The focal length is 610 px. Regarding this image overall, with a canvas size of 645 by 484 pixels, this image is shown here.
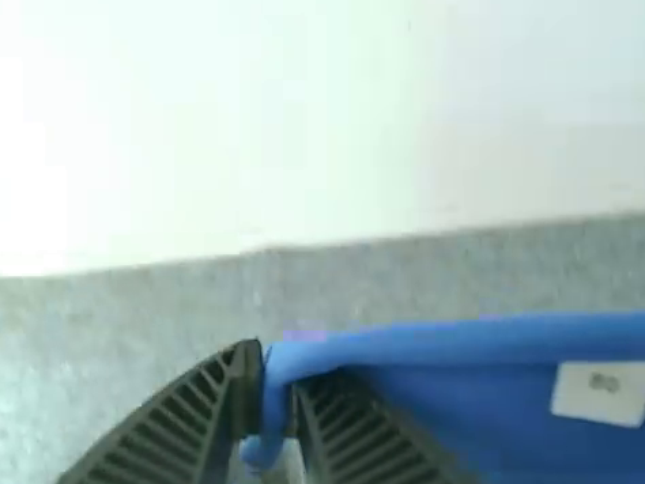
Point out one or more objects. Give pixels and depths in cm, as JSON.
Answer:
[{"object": "label", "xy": [604, 392], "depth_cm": 12.3}, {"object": "blue cloth", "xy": [482, 445], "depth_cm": 12.8}]

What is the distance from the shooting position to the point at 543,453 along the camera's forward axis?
0.129 metres

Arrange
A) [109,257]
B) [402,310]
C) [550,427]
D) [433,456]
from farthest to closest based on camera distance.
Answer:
[109,257] → [402,310] → [550,427] → [433,456]

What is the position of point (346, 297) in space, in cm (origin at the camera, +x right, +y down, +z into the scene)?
(2.1, 4.8, 53.0)

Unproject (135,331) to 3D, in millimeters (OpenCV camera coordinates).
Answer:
(-165, 79, 535)

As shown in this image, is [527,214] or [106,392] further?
[527,214]

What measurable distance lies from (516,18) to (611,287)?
0.224 metres

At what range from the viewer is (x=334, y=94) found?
0.494m

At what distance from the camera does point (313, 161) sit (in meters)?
0.537

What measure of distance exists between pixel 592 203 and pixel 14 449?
52.9cm

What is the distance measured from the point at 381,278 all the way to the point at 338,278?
3.9 centimetres

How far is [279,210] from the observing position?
1.885ft

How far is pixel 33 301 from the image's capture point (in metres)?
0.577

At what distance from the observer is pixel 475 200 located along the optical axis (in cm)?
56.3

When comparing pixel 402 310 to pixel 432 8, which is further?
pixel 402 310

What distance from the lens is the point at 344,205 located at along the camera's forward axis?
1.868 ft

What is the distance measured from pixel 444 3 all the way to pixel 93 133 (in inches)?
11.83

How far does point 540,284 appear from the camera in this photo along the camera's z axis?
0.513 meters
